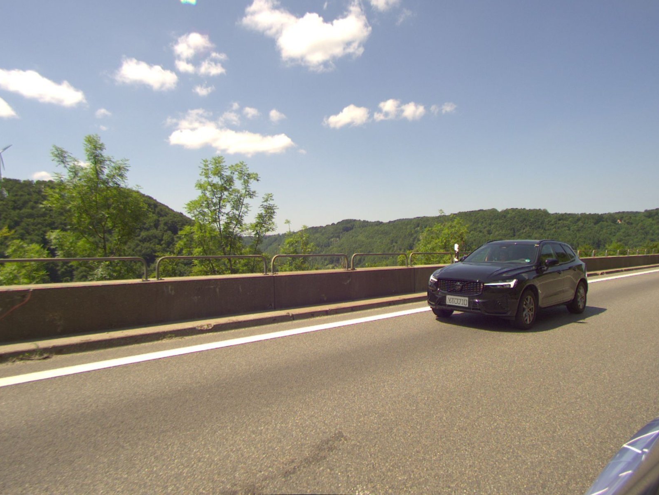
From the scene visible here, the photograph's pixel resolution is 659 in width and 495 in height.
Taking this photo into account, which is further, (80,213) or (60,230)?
(60,230)

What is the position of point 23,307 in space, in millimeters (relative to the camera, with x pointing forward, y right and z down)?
(5582, -4344, 819)

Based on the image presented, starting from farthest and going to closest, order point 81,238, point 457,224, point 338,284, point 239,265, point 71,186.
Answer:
1. point 457,224
2. point 239,265
3. point 81,238
4. point 71,186
5. point 338,284

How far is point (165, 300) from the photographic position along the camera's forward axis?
6.96 meters

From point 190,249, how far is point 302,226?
22.3ft

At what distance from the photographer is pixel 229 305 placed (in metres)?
7.85

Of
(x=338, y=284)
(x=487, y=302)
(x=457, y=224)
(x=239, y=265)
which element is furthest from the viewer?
(x=457, y=224)

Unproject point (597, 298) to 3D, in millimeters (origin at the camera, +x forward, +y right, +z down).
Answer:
(12151, 7640, 1387)

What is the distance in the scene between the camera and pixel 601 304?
424 inches

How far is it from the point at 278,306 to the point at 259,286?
65 centimetres

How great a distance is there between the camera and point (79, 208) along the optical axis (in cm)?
1194

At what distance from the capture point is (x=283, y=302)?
343 inches

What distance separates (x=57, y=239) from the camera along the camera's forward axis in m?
12.1

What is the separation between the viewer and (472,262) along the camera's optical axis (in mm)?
8516

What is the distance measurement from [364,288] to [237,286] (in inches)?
148

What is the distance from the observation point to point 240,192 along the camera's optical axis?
15.3 meters

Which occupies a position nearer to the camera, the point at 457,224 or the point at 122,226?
the point at 122,226

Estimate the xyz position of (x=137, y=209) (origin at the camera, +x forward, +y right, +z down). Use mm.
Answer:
(13932, -6722, -1267)

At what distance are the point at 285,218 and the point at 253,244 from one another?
505cm

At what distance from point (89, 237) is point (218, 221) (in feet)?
15.4

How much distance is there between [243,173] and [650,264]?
28.7 m

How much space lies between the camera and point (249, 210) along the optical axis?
52.3 ft

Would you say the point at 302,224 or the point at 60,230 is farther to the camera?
the point at 302,224
